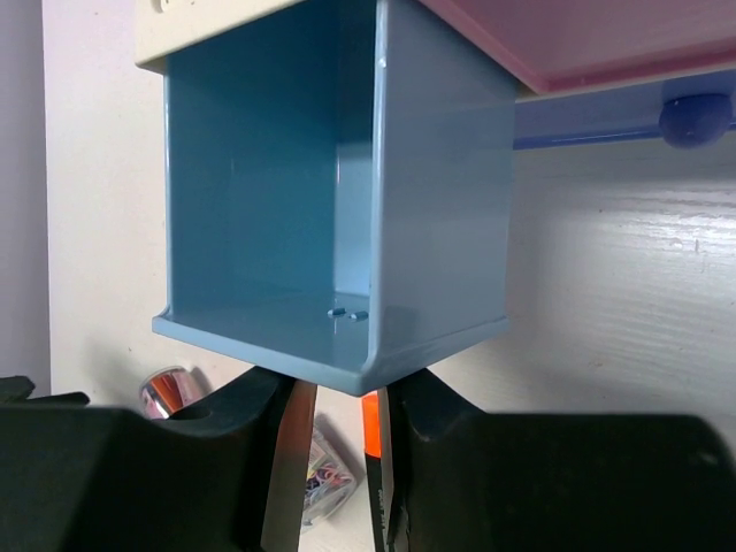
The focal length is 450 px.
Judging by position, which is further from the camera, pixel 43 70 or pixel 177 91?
pixel 43 70

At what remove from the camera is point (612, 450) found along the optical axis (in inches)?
1.27

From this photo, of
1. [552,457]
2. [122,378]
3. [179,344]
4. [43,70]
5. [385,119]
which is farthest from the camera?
[43,70]

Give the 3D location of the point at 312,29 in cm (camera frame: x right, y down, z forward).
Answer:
(-2.0, -9.1, 16.0)

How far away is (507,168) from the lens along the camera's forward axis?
5.11 inches

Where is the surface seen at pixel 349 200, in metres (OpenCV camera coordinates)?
(-0.007, -0.032, 0.173)

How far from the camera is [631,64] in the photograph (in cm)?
11.6

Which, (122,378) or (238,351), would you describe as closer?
(238,351)

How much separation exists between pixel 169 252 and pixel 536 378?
0.17 m

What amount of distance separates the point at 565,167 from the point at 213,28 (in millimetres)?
161

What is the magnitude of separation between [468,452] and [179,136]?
0.12 metres

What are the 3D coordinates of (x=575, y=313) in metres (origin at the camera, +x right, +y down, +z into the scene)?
(0.093, 0.014, 0.202)

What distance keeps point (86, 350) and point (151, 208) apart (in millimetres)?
242

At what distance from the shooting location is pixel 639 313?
0.19 m

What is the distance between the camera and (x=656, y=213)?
181mm

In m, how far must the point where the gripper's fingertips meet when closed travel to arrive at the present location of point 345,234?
0.04

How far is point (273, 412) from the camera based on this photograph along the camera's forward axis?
8.0 cm

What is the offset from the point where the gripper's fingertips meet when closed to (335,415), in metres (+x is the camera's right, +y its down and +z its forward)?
(-0.016, 0.071, 0.149)

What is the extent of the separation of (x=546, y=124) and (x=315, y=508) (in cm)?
24.9

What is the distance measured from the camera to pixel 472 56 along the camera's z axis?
10.6cm

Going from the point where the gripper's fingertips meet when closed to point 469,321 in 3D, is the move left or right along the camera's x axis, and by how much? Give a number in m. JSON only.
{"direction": "right", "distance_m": 0.033}

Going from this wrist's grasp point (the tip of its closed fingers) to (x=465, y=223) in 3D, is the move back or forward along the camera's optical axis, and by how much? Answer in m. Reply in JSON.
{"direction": "back", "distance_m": 0.039}

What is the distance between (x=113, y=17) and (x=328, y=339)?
530mm

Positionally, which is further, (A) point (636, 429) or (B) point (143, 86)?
(B) point (143, 86)

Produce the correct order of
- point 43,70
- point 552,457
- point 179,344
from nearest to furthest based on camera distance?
point 552,457 → point 179,344 → point 43,70

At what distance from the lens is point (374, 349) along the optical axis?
8.5 centimetres

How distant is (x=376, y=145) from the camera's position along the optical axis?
0.270 feet
